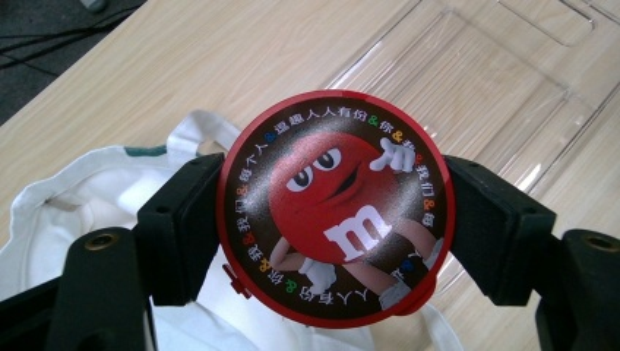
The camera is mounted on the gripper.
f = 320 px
| distance from camera to the bag near 87,198 | 286mm. |
| distance from camera to the tray near 503,81 | 317mm. |
| distance from camera to the point at 464,177 | 89mm. |
| distance from camera to the point at 339,40 | 339mm. |
